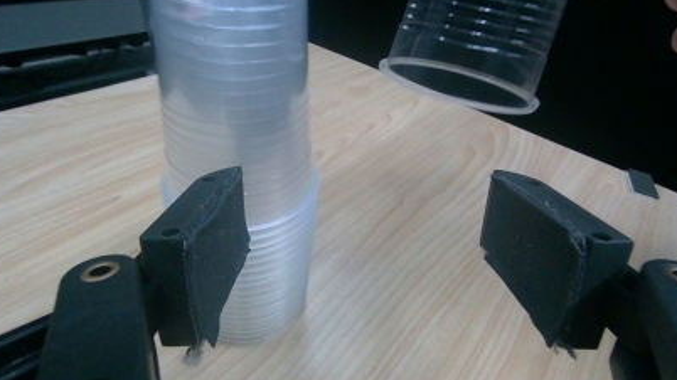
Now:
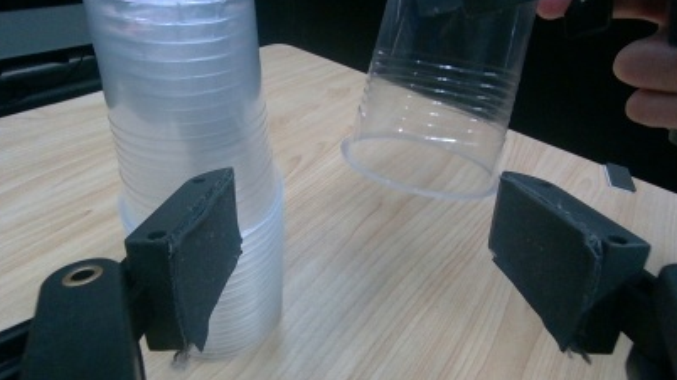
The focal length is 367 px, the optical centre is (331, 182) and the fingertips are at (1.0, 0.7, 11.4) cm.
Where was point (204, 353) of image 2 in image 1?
[231, 339]
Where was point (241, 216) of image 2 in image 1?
[277, 205]
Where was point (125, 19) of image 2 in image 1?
[187, 2]
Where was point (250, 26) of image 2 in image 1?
[301, 17]
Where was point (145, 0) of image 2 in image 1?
out of view
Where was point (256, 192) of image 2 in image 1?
[295, 180]
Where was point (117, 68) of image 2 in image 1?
[175, 50]
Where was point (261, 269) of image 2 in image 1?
[291, 259]
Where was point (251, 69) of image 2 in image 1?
[300, 59]
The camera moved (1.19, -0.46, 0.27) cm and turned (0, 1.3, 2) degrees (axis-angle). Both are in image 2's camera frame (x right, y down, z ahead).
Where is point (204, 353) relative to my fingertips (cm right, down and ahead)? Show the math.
Match in image 1: (231, 339)
Lens distortion: small
With the camera's turn undone = (231, 339) rotated by (0, -1.3, -2) degrees = (228, 344)
Shift in x = 228 − 204 = 24 px
Pixels from centre = 228 − 331 = -103 px
Depth = (focal length × move right − pixels from centre × move ahead) / shift = (367 × 1.19 − (-103) × 0.27) / 24 = (436.73 − (-27.81)) / 24 = 464.54 / 24 = 19.4 cm
Right of the camera ≈ -6.8 cm
Down from the camera ≈ 9.2 cm
Offset = (right, down, depth) − fingertips = (-6.8, 9.2, 19.4) − (1.0, 0.7, 11.4) = (-7.8, 8.5, 8.0) cm
Between the fingers? no
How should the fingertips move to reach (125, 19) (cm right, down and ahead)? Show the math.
Match in image 1: (187, 2)
Lens distortion: small
With the camera's turn undone = (187, 2) rotated by (0, -1.3, -2) degrees = (171, 6)
Shift in x = 171 − 125 = 46 px
Pixels from centre = 171 − 331 = -160 px
Depth = (focal length × move right − pixels from centre × move ahead) / shift = (367 × 1.19 − (-160) × 0.27) / 46 = (436.73 − (-43.2)) / 46 = 479.93 / 46 = 10.4 cm
Right of the camera = (x − centre x) × depth / focal length = (125 − 331) × 10.4 / 367 = -5.8 cm
Down from the camera = (y − centre y) × depth / focal length = (19 − 182) × 10.4 / 367 = -4.6 cm
Offset = (right, down, depth) − fingertips = (-5.8, -4.6, 10.4) − (1.0, 0.7, 11.4) = (-6.8, -5.3, -1.0) cm
Between the fingers? no
